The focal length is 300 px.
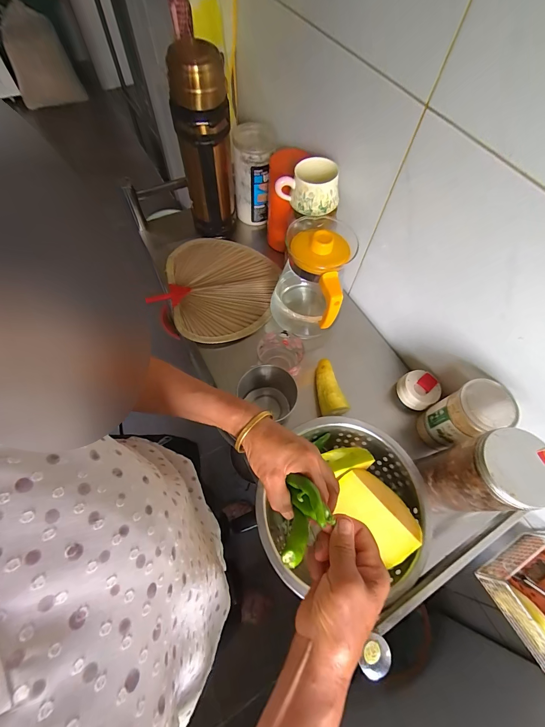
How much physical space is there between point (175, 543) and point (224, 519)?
1124mm

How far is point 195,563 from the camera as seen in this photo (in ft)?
0.749

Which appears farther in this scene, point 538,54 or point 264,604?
point 264,604

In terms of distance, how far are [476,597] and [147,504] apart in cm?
108.2

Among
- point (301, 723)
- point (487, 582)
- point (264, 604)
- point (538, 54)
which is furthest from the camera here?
point (264, 604)

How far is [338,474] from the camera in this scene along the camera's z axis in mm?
475

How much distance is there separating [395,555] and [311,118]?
2.892 feet

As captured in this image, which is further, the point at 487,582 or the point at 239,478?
the point at 239,478

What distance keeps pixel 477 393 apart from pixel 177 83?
76.8cm

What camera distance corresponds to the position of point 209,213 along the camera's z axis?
2.604ft

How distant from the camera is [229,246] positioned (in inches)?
30.48

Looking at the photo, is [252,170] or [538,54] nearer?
[538,54]

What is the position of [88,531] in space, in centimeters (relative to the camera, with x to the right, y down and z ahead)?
(-9.3, 8.5, 15.2)

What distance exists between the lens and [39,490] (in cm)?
14.5

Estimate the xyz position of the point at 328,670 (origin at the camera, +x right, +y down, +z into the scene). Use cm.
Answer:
(4.3, 23.6, 23.1)

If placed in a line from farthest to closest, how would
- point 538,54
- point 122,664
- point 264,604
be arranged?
1. point 264,604
2. point 538,54
3. point 122,664

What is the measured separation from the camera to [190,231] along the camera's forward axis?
880mm

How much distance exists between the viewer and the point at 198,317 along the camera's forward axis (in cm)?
67.8

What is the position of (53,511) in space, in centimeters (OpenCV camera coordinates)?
(-10.6, 7.1, 14.5)

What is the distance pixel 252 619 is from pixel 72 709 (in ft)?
3.822

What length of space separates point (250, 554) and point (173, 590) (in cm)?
118.0

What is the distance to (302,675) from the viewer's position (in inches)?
9.31

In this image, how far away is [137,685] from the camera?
145 mm
